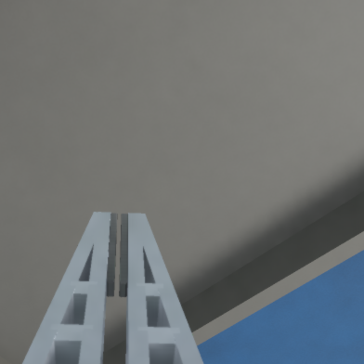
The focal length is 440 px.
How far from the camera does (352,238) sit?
0.542ft

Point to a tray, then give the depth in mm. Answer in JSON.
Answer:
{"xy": [126, 103], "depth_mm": 147}

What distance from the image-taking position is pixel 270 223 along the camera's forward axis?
18.0 centimetres

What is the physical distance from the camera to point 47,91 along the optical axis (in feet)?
0.465

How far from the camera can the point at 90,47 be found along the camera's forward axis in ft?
0.447

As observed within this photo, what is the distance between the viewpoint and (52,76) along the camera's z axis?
5.49 inches

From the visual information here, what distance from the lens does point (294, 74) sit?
0.149m

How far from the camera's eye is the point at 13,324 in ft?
0.637
